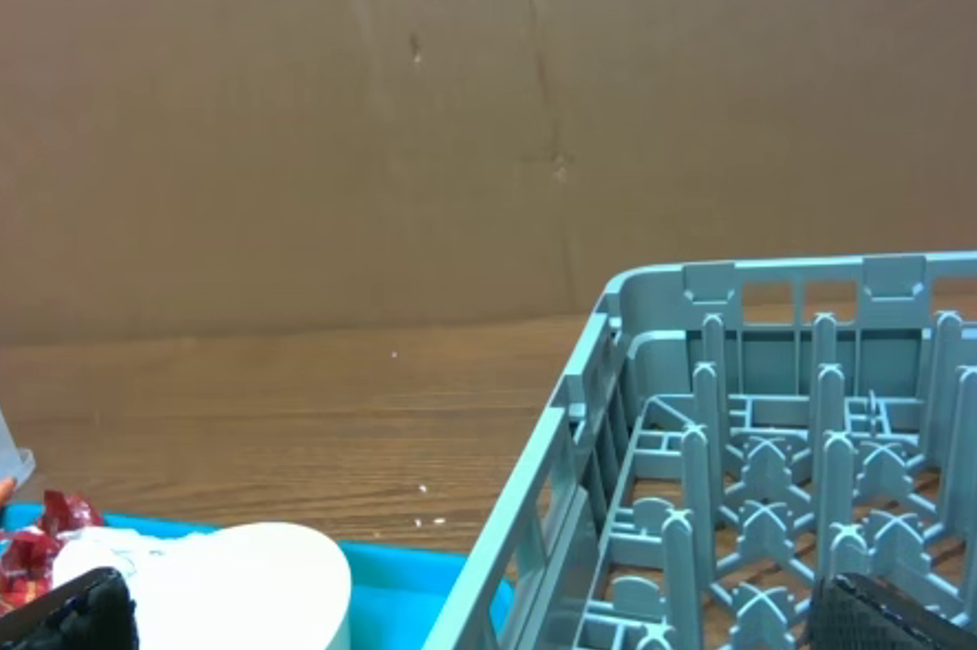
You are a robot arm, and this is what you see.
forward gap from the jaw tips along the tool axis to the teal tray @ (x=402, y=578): 210 mm
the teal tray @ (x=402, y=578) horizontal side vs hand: left
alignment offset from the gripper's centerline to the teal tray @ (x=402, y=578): 37 mm to the left; 187 mm down
